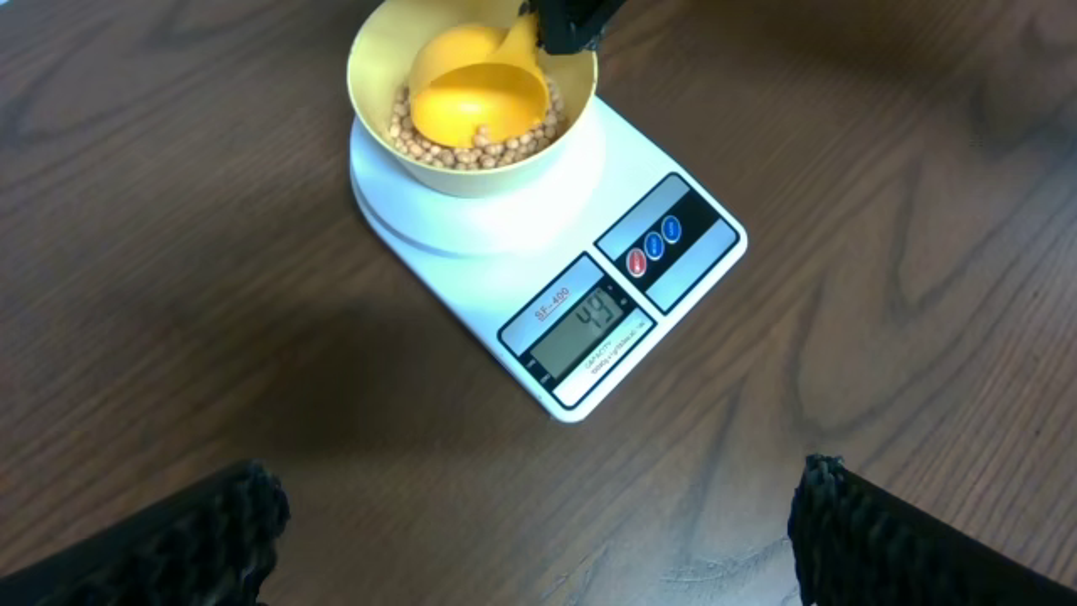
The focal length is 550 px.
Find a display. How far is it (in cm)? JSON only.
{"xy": [584, 325], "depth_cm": 28.6}
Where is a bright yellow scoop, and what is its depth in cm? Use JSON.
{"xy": [477, 83], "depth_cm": 24.3}
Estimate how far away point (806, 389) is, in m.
0.295
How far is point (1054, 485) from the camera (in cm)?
28.1
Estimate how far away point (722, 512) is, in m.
0.273
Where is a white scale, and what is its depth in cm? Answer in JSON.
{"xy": [569, 263], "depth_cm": 29.3}
